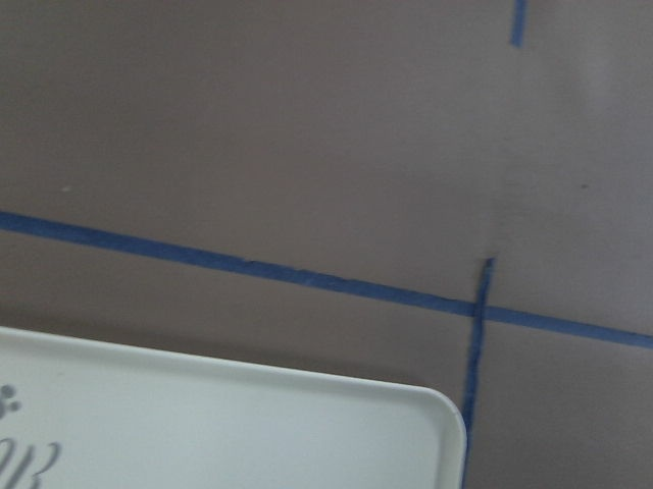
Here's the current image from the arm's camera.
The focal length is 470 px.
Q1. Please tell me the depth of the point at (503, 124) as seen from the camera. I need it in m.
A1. 0.349 m.

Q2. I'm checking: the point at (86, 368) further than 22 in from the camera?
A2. No.

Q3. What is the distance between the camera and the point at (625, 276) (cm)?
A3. 36.1 cm.

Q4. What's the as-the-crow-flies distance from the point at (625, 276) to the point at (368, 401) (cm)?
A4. 22.5 cm.

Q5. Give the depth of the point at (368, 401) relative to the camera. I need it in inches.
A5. 11.5 in.

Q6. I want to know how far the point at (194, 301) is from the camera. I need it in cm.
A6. 27.7 cm.

